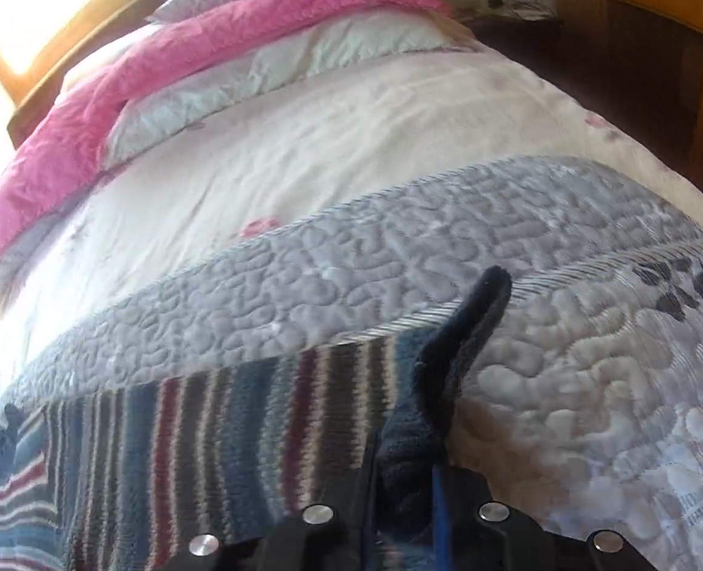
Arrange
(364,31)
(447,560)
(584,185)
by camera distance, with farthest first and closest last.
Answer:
(364,31)
(584,185)
(447,560)

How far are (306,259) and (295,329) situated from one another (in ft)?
0.214

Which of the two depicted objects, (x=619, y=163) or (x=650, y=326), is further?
(x=619, y=163)

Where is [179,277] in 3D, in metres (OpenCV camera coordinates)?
(-0.171, -0.013, 0.343)

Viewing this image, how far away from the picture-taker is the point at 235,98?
1.959 feet

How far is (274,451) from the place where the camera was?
0.176 meters

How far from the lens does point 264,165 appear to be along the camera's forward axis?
1.417 ft

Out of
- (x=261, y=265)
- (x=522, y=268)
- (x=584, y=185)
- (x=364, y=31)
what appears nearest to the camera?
(x=522, y=268)

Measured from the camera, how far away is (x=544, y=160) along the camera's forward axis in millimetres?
278

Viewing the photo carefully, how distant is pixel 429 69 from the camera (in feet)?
1.555

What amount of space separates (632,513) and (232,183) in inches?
18.95

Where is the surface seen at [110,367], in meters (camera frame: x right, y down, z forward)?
(-0.227, 0.064, 0.290)

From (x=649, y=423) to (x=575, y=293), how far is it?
86 mm

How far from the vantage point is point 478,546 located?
5.6cm

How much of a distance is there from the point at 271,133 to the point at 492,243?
37.7 centimetres

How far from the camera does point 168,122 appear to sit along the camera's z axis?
1.976ft

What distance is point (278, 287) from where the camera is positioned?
27.7 centimetres

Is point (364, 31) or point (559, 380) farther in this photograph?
point (364, 31)

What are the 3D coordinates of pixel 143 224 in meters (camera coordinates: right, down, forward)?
(-0.293, -0.095, 0.464)

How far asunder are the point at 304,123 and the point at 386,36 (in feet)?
0.867

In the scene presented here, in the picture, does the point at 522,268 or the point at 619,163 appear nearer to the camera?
the point at 522,268

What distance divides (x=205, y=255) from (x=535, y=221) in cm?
29.9

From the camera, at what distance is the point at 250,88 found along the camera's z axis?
1.945 feet
